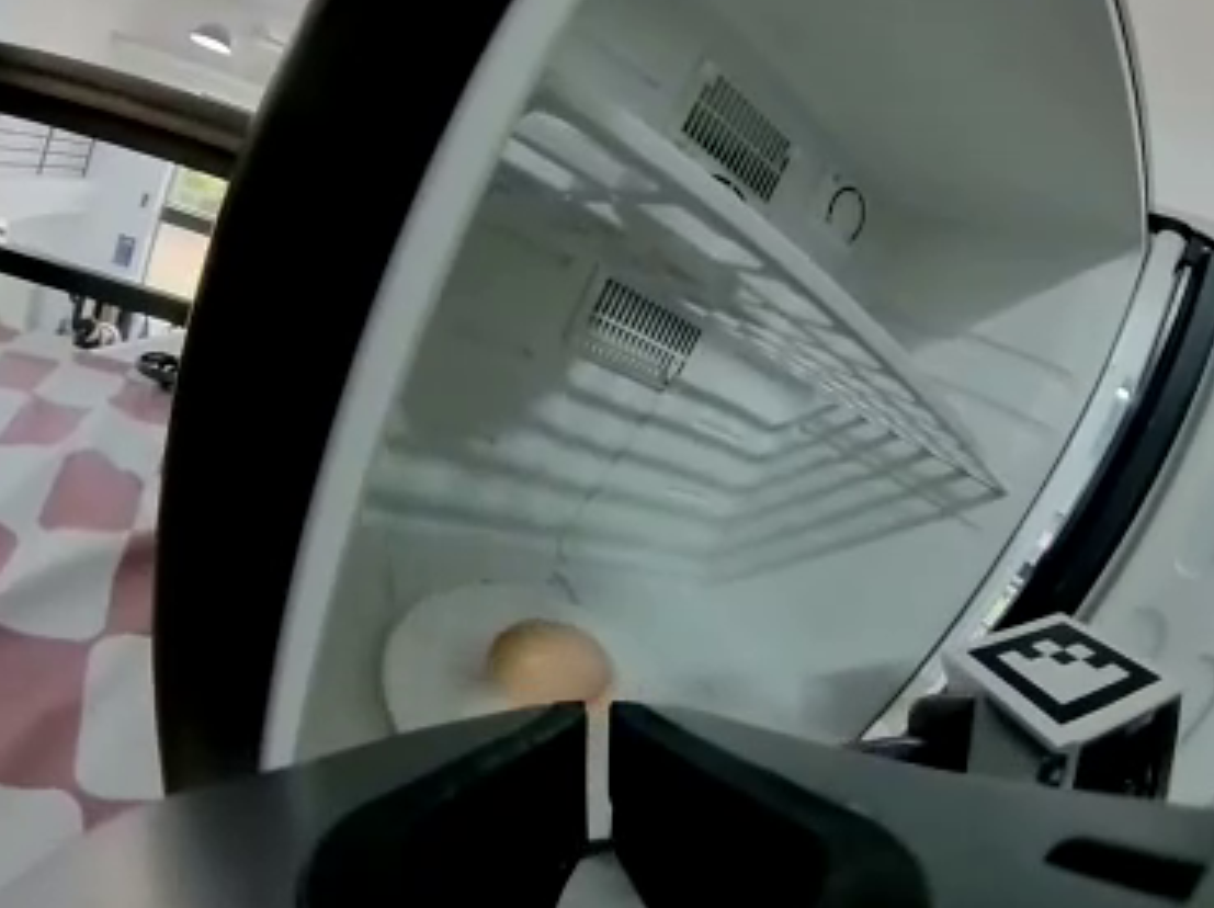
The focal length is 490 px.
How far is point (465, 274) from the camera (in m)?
0.26
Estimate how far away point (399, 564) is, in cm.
27.4
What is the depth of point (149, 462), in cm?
30.4
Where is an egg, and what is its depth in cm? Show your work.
Position in the image: (537, 659)
Opposite edges: (488, 662), (610, 662)
Size in the image = 610 - 488 = 122 px
Real size ≈ 5.4 cm
Depth = focal length × real size / size in the image = 490 × 5.4 / 122 = 21.7 cm
